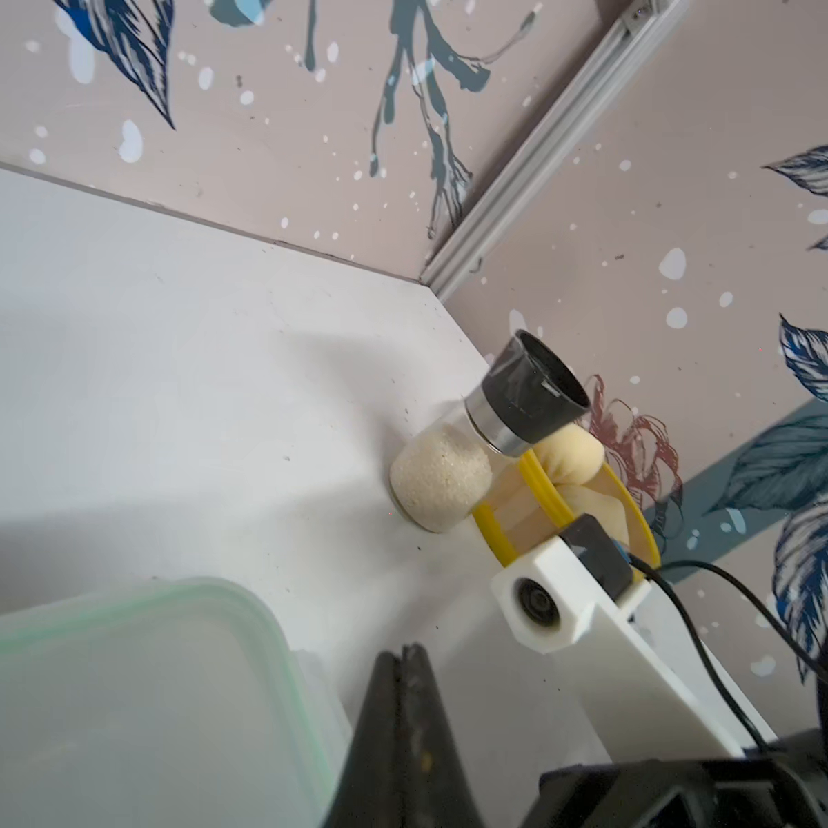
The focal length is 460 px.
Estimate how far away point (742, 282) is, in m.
0.529
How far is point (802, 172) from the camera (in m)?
0.492
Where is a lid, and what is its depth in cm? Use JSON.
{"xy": [533, 392], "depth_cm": 26.2}
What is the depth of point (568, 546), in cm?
16.6
